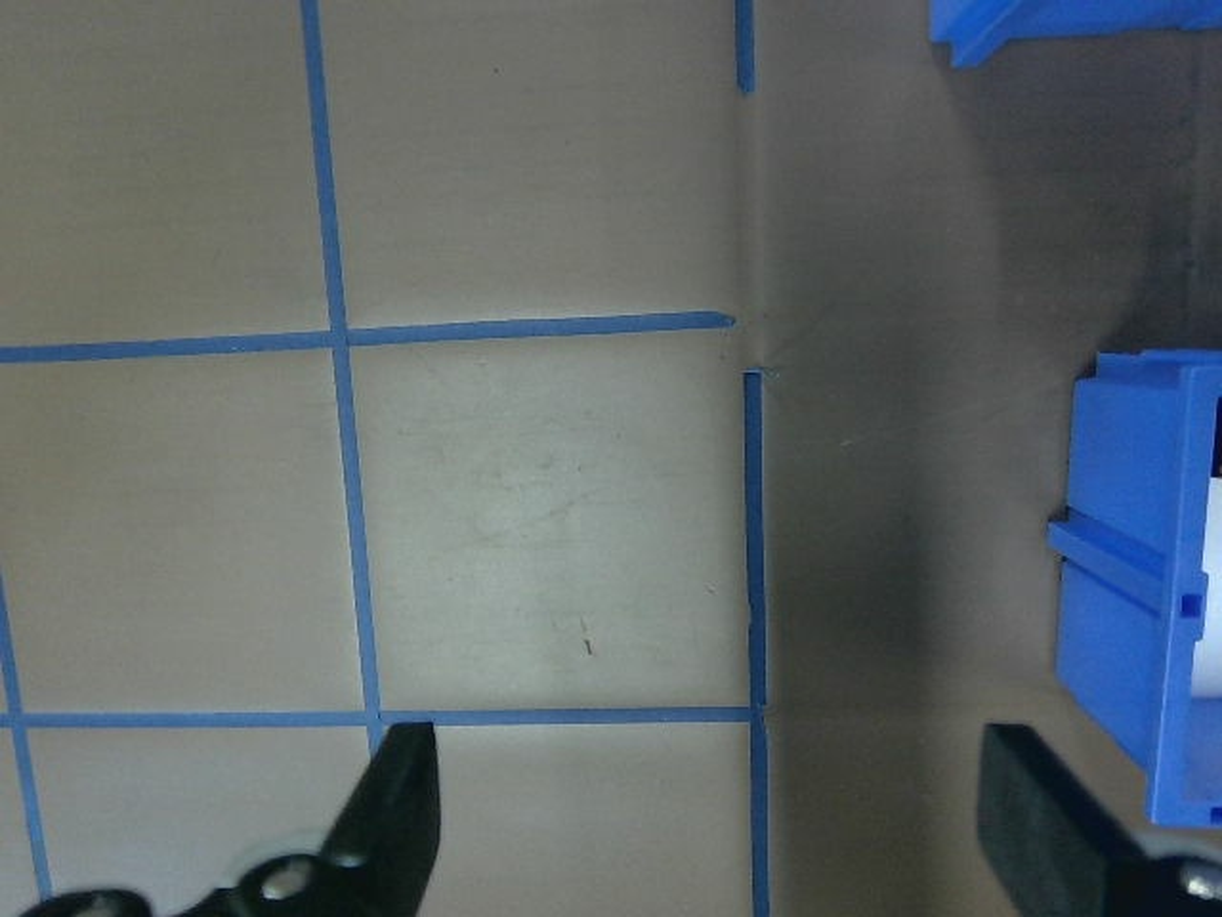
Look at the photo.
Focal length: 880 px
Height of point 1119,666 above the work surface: 7.1 cm
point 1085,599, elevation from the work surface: 3.0 cm
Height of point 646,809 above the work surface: 0.0 cm
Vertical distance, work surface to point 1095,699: 4.7 cm
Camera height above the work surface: 51.0 cm
